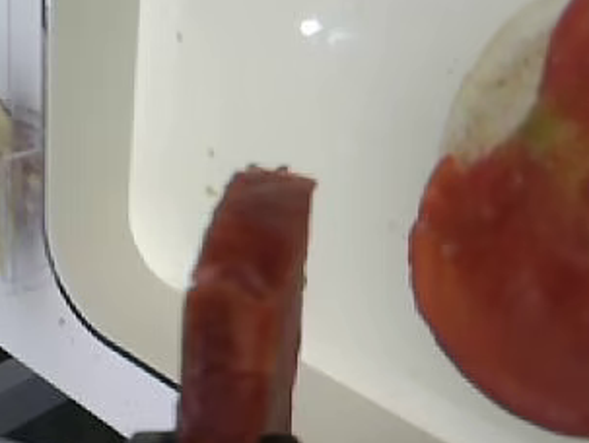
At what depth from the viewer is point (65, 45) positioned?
0.235 m

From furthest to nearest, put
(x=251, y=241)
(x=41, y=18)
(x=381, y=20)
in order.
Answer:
(x=41, y=18) → (x=381, y=20) → (x=251, y=241)

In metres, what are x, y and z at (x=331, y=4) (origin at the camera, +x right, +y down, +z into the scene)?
(0.008, -0.047, 0.210)

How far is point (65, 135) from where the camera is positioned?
246 millimetres

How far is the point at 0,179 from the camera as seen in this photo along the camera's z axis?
252 mm

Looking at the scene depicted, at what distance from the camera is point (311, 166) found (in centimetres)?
22.6

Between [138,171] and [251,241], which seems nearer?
[251,241]

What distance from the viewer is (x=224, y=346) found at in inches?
4.03

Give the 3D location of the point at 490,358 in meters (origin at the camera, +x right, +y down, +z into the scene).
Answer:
(0.037, 0.026, 0.183)

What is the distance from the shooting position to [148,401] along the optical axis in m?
0.294

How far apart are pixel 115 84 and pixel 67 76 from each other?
0.015 m

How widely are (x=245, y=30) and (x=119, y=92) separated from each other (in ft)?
0.146

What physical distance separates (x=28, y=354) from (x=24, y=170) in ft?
0.326

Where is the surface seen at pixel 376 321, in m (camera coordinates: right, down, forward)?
(0.019, 0.024, 0.229)

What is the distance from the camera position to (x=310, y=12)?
0.213 metres

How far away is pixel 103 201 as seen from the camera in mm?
263

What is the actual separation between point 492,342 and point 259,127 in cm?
8.1

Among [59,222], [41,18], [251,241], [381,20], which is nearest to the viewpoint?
[251,241]

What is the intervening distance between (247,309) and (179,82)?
0.493 ft

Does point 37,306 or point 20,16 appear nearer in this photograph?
point 20,16

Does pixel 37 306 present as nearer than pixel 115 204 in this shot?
No

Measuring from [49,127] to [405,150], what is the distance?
3.70 inches

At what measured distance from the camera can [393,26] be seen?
0.202 metres
